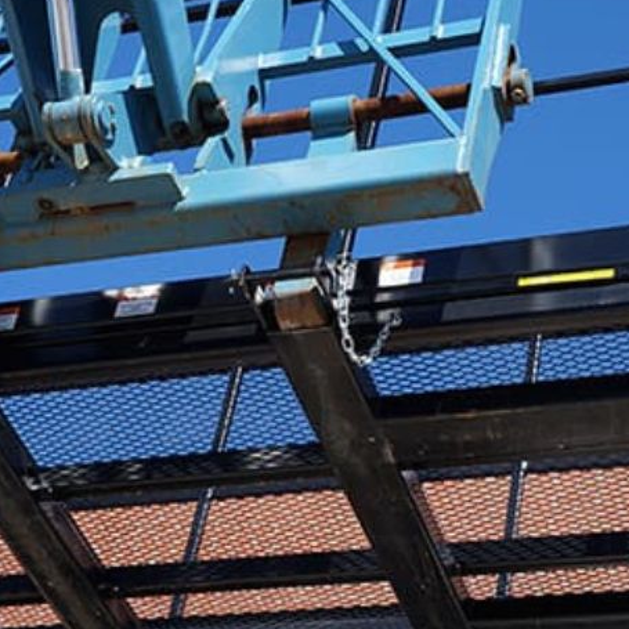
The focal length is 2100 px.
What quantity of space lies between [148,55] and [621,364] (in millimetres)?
1917

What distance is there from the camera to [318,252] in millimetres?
7010

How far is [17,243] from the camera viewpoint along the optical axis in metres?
7.05

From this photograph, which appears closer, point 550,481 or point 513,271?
point 513,271

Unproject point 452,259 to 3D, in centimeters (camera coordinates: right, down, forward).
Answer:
(48, -19, 725)

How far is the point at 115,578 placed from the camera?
8.40 meters

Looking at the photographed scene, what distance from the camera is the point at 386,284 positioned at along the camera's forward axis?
284 inches

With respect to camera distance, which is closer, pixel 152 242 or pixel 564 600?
pixel 152 242

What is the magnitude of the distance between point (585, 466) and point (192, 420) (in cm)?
163

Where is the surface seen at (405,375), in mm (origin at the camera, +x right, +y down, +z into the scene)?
(320, 214, 7362)

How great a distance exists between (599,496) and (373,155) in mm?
2107

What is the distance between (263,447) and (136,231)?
1184 millimetres

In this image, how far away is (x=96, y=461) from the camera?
315 inches

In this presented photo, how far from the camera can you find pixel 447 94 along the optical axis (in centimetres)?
731

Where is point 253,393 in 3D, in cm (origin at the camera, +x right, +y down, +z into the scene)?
(-22, 29, 759)

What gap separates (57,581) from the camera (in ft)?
27.2

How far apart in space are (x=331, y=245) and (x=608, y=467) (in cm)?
164

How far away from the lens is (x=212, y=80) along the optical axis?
7.36 m

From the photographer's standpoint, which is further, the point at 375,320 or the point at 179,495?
the point at 179,495

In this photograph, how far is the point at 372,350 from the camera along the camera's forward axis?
277 inches

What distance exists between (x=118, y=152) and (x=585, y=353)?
68.0 inches
